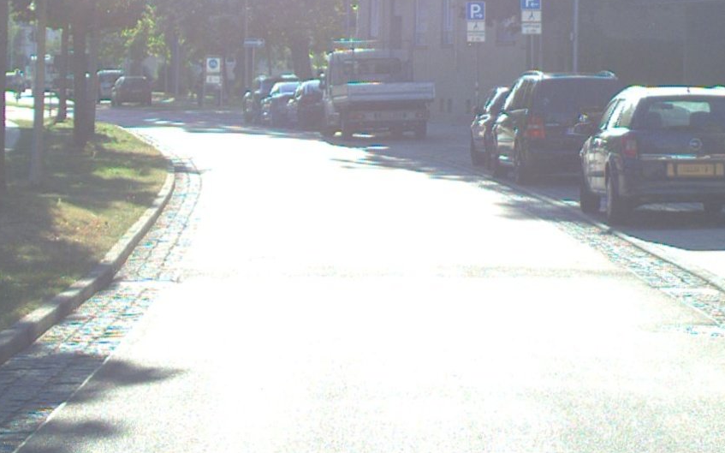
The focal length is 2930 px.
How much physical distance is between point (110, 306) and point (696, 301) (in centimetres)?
422

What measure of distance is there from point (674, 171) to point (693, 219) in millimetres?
581

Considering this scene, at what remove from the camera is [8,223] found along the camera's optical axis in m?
26.1

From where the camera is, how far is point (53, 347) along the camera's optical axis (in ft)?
55.1

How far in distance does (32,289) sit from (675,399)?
7.08 m

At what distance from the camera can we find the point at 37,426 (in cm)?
1284

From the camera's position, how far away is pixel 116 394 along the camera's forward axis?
14.1 meters

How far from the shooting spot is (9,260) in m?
22.5

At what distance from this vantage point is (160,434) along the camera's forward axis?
12.4 m

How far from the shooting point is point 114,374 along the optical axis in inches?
594

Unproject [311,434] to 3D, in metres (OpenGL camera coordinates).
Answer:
(-0.21, -0.87, -12.40)

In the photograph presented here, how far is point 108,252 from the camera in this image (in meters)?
24.1

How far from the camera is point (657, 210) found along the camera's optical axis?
33.5 m

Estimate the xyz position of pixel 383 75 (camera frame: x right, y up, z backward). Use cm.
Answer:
(48, 356, -6974)

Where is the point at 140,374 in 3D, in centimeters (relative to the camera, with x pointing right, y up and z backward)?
(-114, -75, -1510)
